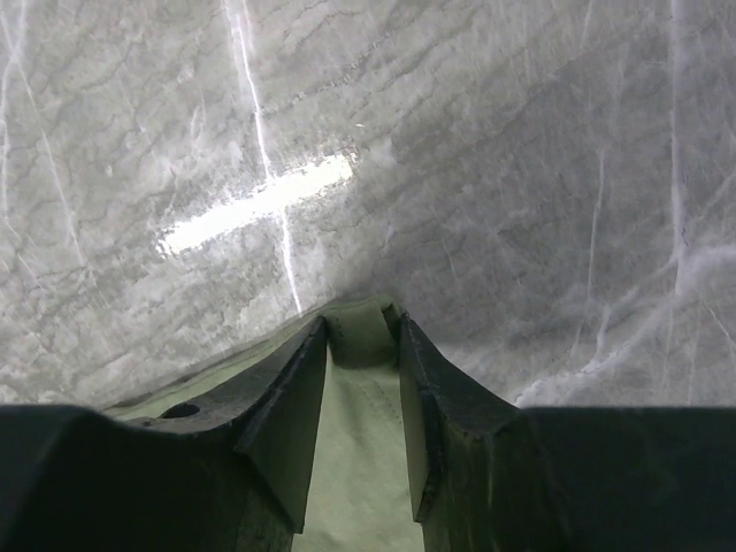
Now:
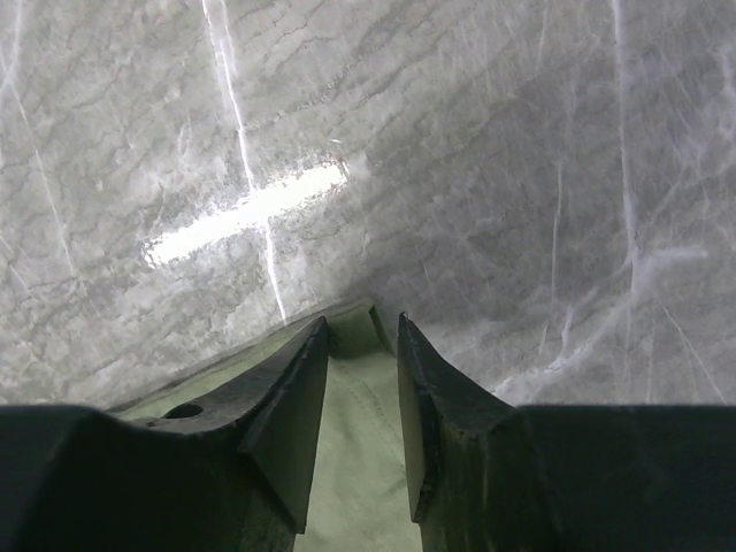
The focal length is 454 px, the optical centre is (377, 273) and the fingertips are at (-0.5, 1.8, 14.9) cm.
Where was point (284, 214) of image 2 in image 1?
[302, 203]
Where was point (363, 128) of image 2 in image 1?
[389, 111]
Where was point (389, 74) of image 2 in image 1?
[418, 52]
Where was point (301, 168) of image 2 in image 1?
[322, 154]
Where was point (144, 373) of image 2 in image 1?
[154, 367]
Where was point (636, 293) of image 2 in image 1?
[680, 294]
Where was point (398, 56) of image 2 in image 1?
[429, 33]
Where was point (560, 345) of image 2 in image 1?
[595, 348]
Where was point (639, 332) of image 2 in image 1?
[682, 336]
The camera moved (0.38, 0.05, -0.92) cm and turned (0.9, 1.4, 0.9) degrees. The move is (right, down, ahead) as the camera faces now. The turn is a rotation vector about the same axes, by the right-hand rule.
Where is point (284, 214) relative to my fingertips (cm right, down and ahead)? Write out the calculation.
In image 1: (302, 203)
Lens distortion: small
Without the rotation = (302, 203) rotated by (-0.9, -1.4, -0.9) degrees = (290, 211)
Shift in x = 290 - 284 = 6 px, too small to triangulate
Depth ≈ 15.0 cm
Right of the camera = (x - centre x) · depth / focal length = (284 - 377) · 15.0 / 454 = -3.1 cm
Down from the camera = (y - centre y) · depth / focal length = (214 - 273) · 15.0 / 454 = -1.9 cm
Offset = (right, down, depth) - fingertips = (-3.1, -1.9, 15.0) - (-0.5, 1.8, 14.9) = (-2.6, -3.7, 0.1) cm
Between the fingers? no
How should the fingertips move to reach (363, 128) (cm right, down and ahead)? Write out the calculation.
In image 1: (389, 111)
Lens distortion: small
Without the rotation = (389, 111) rotated by (-0.9, -1.4, -0.9) degrees = (375, 119)
Shift in x = 375 - 363 = 12 px
Pixels from centre = 375 - 377 = -2 px
Depth = (focal length · move right - pixels from centre · move ahead) / shift = (454 · 0.38 - (-2) · (-0.92)) / 12 = (172.52 - 1.84) / 12 = 170.68 / 12 = 14.2 cm
Right of the camera = (x - centre x) · depth / focal length = (363 - 377) · 14.2 / 454 = -0.4 cm
Down from the camera = (y - centre y) · depth / focal length = (128 - 273) · 14.2 / 454 = -4.5 cm
Offset = (right, down, depth) - fingertips = (-0.4, -4.5, 14.2) - (-0.5, 1.8, 14.9) = (0.1, -6.3, -0.7) cm
Between the fingers? no
